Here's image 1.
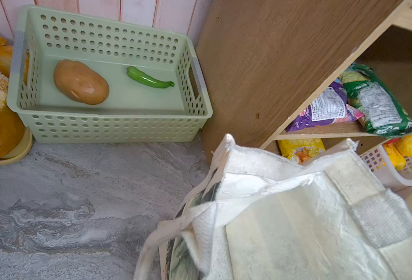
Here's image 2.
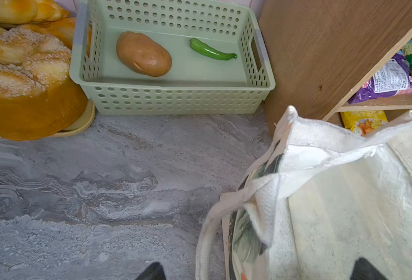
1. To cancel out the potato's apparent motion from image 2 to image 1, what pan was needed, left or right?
Left
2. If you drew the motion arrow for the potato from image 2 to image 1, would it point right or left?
Left
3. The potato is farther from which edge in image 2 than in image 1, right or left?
Left
